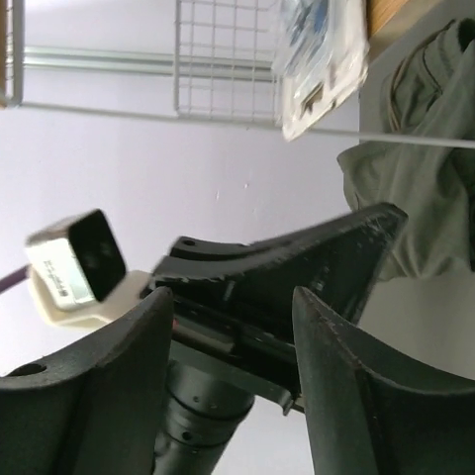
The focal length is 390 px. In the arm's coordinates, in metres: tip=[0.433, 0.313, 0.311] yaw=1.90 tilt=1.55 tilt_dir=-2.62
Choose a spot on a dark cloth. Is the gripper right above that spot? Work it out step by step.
Dark cloth: pixel (445, 96)
Where the gripper would land: right of the picture
Offset right in the picture ≈ -0.092 m
Offset up in the picture ≈ 0.252 m
Picture right, in the arm's axes = (cos(yaw), sin(yaw)) = (cos(1.90), sin(1.90)) = (-0.323, 0.946)
Picture up, in the arm's axes = (-sin(yaw), cos(yaw)) = (-0.946, -0.323)
Move = offset right × picture right + offset up × picture up = -0.092 × (-0.323, 0.946) + 0.252 × (-0.946, -0.323) = (-0.209, -0.168) m
Goal = tip + move = (0.433, 0.313) + (-0.209, -0.168) = (0.224, 0.145) m
Length of the move = √((-0.209)² + (-0.168)²) = 0.268 m
Lined up (within 0.02 m)? 0.268 ≥ 0.02, so no
